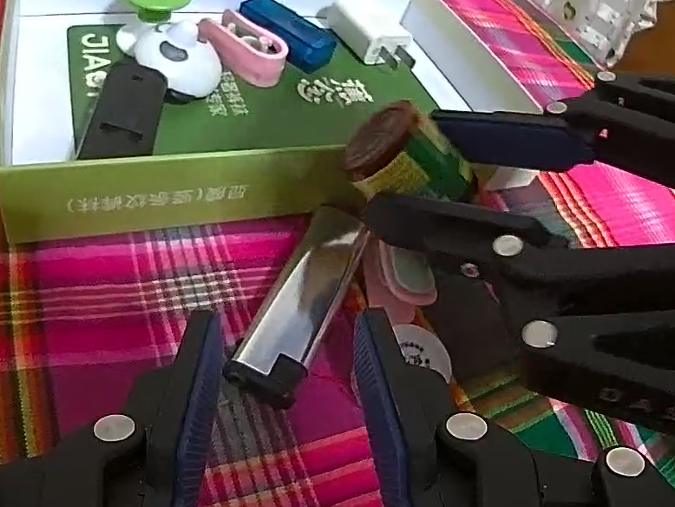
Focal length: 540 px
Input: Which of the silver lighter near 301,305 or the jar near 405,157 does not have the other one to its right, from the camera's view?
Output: the jar
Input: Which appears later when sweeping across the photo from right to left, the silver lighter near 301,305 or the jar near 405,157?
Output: the silver lighter
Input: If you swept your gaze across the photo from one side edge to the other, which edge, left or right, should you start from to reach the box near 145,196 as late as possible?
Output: right
